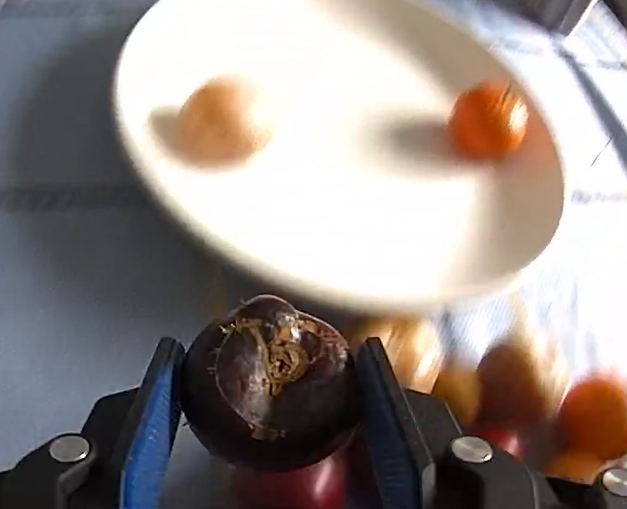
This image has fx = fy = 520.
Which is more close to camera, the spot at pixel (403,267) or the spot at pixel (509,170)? the spot at pixel (403,267)
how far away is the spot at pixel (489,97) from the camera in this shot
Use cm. 27.3 centimeters
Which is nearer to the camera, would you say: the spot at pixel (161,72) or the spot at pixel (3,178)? the spot at pixel (3,178)
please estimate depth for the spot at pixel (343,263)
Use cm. 23.0 centimeters
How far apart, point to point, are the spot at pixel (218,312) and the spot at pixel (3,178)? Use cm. 12.8 centimeters
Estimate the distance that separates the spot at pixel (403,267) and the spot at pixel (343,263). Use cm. 3.1 centimeters
